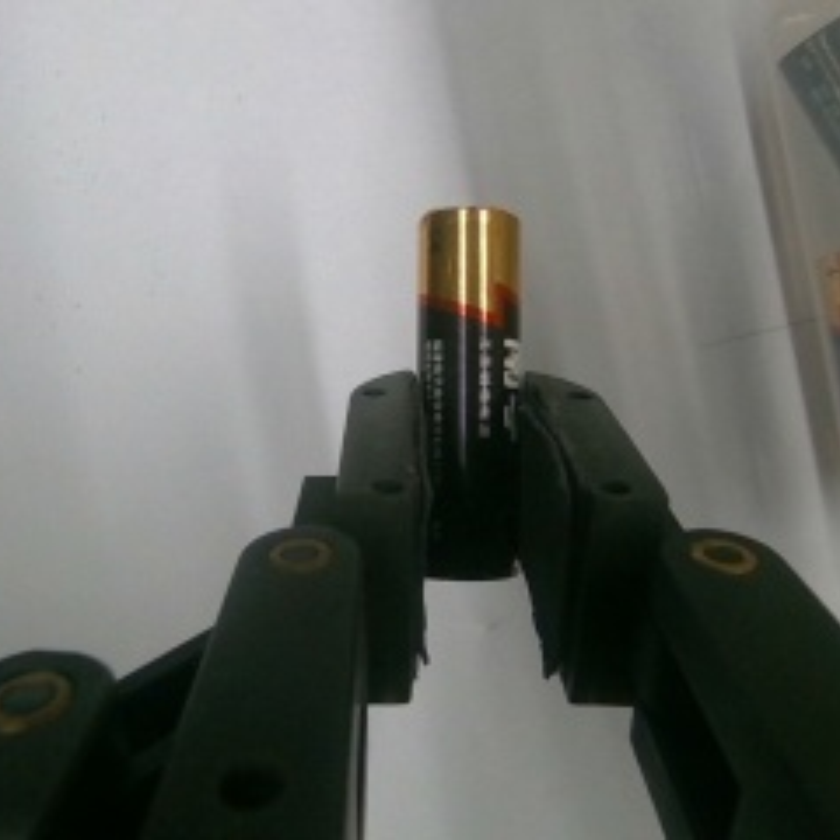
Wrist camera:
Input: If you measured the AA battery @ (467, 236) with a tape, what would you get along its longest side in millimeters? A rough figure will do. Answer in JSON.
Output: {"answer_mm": 45}
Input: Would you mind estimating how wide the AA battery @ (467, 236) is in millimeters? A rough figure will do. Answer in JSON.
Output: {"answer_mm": 11}
